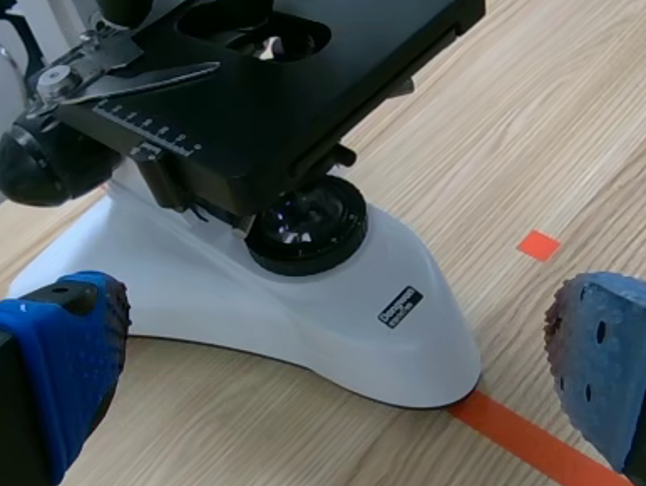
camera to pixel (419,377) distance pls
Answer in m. About 0.32 metres.
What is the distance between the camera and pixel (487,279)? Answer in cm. About 40 centimetres.
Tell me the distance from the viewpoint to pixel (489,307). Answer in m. 0.38 metres.
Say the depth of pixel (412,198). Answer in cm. I'd say 46 centimetres.
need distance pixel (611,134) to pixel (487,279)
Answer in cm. Estimated: 15 centimetres.
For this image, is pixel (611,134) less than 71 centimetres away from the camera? Yes
